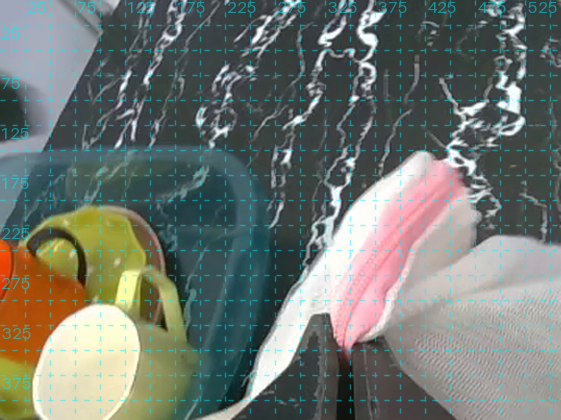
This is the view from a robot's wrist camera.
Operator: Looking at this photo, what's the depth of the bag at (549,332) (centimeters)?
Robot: 14.5 cm.
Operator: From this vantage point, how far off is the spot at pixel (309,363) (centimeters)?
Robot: 10.9 cm.
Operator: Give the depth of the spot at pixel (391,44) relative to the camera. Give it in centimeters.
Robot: 56.6 cm.
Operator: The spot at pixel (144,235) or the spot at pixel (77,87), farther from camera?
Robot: The spot at pixel (77,87).
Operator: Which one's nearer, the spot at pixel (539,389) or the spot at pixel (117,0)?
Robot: The spot at pixel (539,389).
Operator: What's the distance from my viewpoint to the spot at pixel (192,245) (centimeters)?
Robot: 55.6 cm.
